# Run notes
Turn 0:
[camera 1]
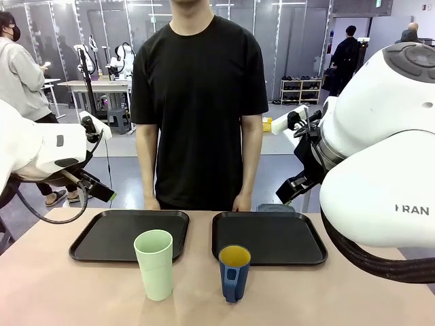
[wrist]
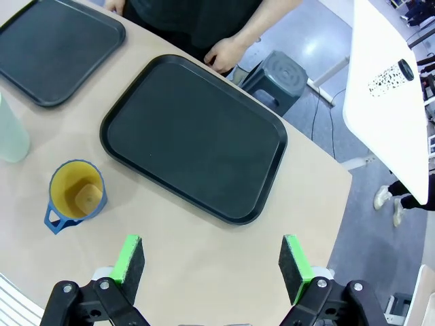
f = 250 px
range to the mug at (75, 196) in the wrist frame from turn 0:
366 millimeters
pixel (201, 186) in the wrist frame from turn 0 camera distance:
456 millimeters
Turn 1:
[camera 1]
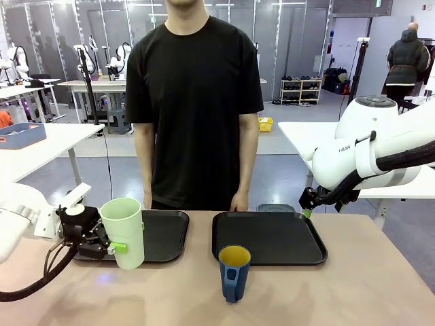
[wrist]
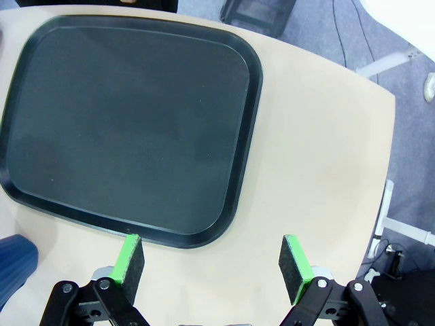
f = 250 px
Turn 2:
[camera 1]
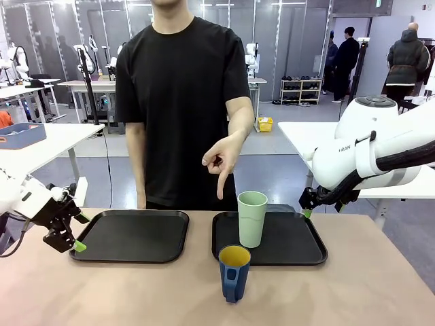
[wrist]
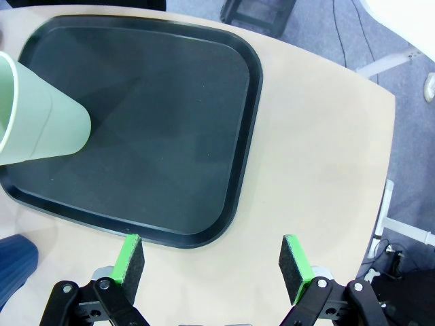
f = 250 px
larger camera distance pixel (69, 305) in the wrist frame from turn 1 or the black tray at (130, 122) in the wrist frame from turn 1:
the black tray at (130, 122) in the wrist frame from turn 1
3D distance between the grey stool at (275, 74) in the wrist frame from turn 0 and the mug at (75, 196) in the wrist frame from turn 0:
1163 millimeters
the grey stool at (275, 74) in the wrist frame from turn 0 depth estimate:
1232 millimeters
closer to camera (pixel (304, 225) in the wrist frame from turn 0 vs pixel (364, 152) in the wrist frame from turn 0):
pixel (304, 225) in the wrist frame from turn 0
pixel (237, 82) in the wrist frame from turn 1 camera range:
288 millimeters
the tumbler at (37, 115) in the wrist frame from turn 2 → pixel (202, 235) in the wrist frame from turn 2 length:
220 millimeters
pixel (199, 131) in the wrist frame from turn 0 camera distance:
482 millimeters
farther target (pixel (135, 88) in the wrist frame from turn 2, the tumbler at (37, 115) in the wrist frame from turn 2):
pixel (135, 88) in the wrist frame from turn 2
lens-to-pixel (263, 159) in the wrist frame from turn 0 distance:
516 millimeters
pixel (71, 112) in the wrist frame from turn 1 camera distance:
270 millimeters
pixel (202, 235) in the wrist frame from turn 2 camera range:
289 millimeters
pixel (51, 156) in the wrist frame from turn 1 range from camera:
270 millimeters
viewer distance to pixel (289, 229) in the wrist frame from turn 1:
309 millimeters
